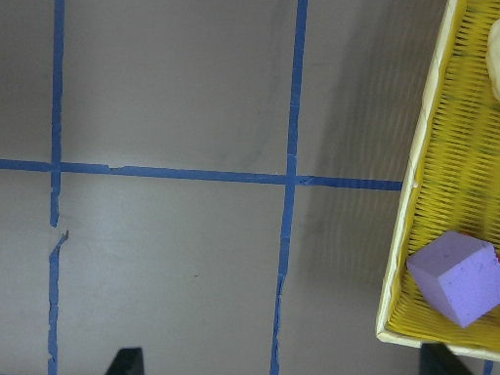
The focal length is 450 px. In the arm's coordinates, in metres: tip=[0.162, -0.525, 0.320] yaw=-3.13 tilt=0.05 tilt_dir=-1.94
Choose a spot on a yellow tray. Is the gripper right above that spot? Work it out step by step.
Yellow tray: pixel (468, 137)
Going straight down, the gripper lands at: (253, 230)
Error right in the image ≈ 0.222 m
Error up in the image ≈ 0.093 m
Image right, in the arm's axes = (cos(yaw), sin(yaw)) = (cos(-3.13), sin(-3.13)) = (-1.000, -0.012)
Image up, in the arm's axes = (-sin(yaw), cos(yaw)) = (0.012, -1.000)
Move = error right × image right + error up × image up = 0.222 × (-1.000, -0.012) + 0.093 × (0.012, -1.000) = (-0.221, -0.096) m
Target = tip + move = (0.162, -0.525) + (-0.221, -0.096) = (-0.059, -0.621) m
Length of the move = √((-0.221)² + (-0.096)²) = 0.241 m
Lined up (within 0.02 m)? 0.241 ≥ 0.02, so no
